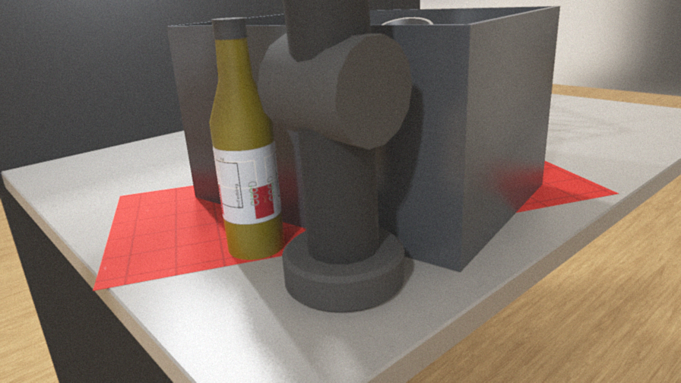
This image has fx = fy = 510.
> Give the depth of the bottle at 244,150 relative to the camera. (Unit: m) No need to be exact. Digits only.
0.48
> farther from camera: point 234,201 than point 548,175? (yes/no)
no
> I'd like the distance from the camera to point 633,378. (Unit: m) No need to be exact. Digits only.
1.34
> How much further from the camera does point 569,307 appear to be than point 388,301 (m)? No need to be exact. Digits only.
1.20
